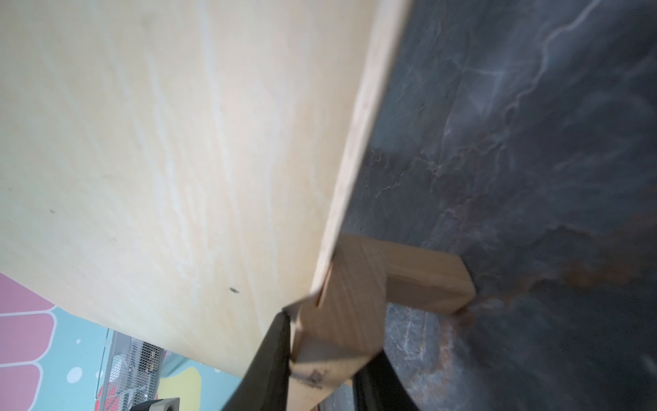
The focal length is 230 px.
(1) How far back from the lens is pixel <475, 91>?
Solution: 8.4 cm
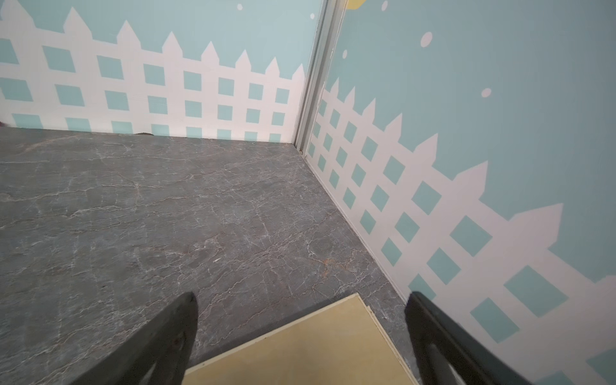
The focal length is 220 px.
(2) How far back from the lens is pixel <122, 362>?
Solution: 6.1 cm
